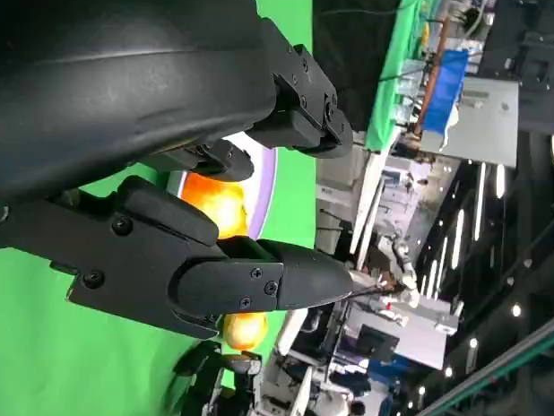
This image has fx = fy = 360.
**Question:** From point x=349, y=86, how far is point x=523, y=271? Measure in m. Leave out the unit.
**Answer:** 3.73

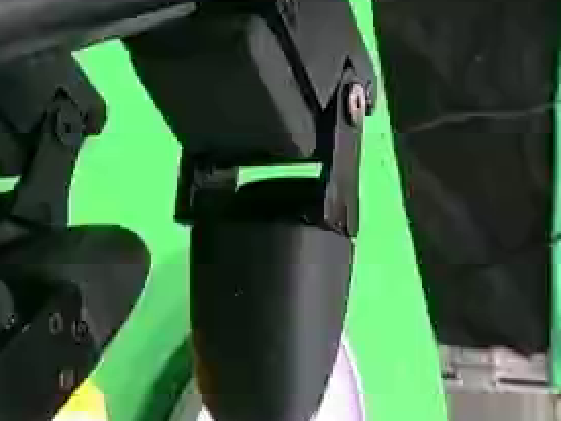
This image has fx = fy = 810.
**Question:** From point x=537, y=219, how far is point x=429, y=340? Measure in m. Leave out the unit.
**Answer:** 0.44

